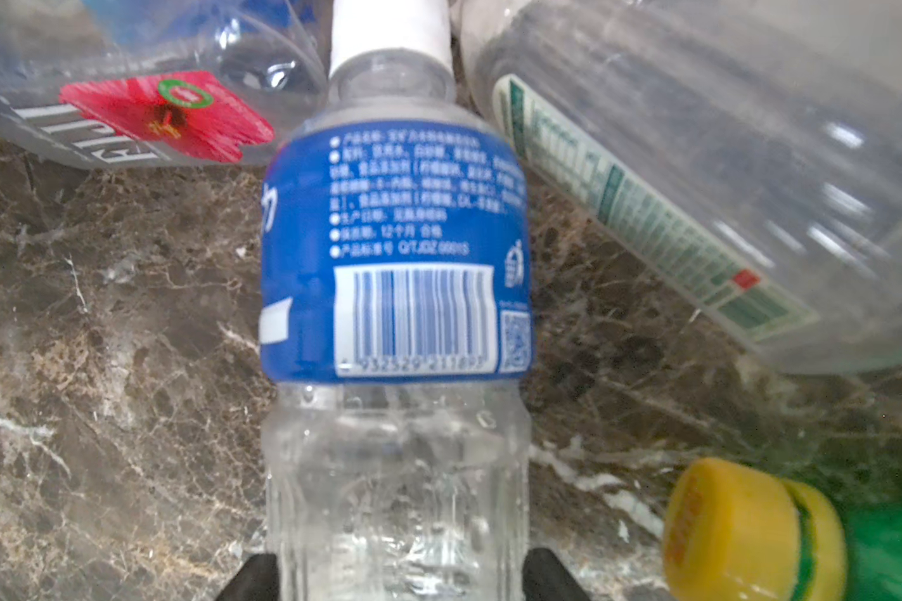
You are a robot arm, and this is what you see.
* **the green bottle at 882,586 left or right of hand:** right
